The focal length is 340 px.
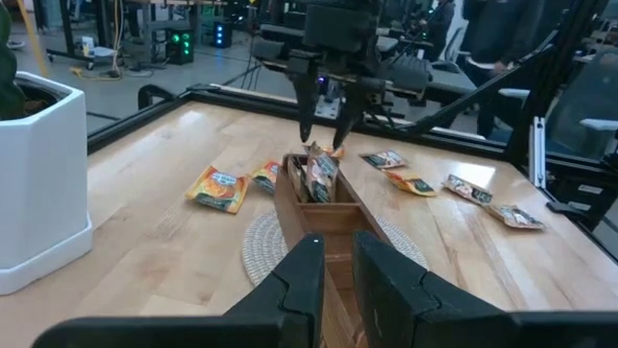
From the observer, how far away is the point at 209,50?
427.5 centimetres

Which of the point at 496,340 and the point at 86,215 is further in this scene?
the point at 86,215

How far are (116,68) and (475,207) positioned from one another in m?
3.666

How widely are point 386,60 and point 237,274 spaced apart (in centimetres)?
25.3

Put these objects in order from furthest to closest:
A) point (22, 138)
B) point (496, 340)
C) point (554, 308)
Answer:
point (554, 308) → point (22, 138) → point (496, 340)

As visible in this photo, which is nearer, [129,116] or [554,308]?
[554,308]

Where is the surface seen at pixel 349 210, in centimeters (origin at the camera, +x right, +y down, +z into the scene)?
(4.2, 3.8, 35.0)

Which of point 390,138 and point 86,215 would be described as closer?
point 86,215

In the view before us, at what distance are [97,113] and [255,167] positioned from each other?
8.137 ft

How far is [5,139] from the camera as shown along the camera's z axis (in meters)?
0.214

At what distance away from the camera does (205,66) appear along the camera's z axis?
363.6 centimetres

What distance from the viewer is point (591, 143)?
143.9 centimetres

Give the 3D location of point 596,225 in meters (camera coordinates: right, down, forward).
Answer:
(0.566, 0.101, 0.666)

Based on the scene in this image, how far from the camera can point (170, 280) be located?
296mm

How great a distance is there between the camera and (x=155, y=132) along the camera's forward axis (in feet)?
1.859

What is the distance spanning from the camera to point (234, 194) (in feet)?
1.416

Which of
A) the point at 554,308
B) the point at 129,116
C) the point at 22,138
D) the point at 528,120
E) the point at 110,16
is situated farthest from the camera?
the point at 110,16

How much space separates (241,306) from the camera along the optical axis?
0.061 meters

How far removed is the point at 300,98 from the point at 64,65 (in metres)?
3.963

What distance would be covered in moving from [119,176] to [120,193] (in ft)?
0.137

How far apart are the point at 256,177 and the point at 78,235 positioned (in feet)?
0.752

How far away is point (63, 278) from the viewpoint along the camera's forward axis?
276 millimetres

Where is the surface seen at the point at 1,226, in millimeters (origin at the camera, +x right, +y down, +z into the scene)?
(-221, 38, 236)
